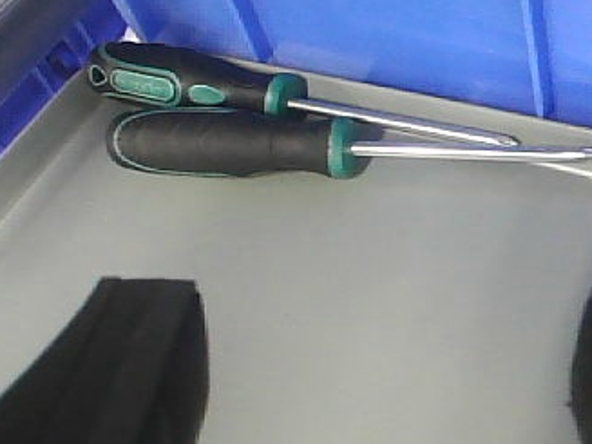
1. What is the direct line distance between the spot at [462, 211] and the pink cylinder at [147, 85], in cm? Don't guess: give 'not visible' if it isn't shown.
not visible
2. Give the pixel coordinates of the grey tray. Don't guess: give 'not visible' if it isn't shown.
[542, 323]
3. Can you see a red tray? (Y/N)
N
